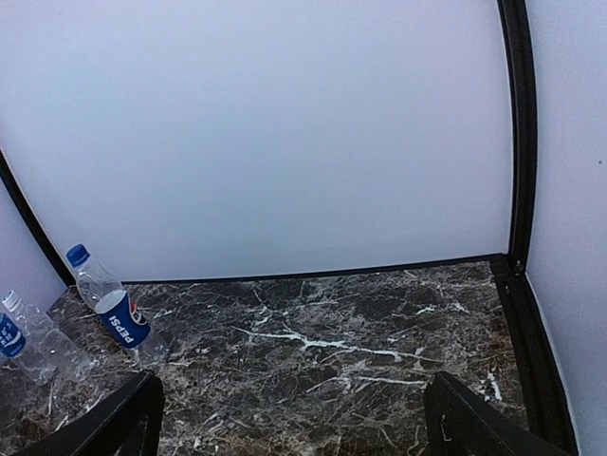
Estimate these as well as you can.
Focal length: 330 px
the glossy blue label at pixel (123, 320) forward offset from the jaw tips along the approach axis	0.256 m
the glossy blue label at pixel (123, 320) side-to-side offset relative to the gripper	left: 0.250 m
fingertips → the dark blue cap at pixel (77, 256)	0.405 m
jaw tips to the blue-labelled bottle at pixel (101, 290) forward along the gripper's pointing direction	0.252 m
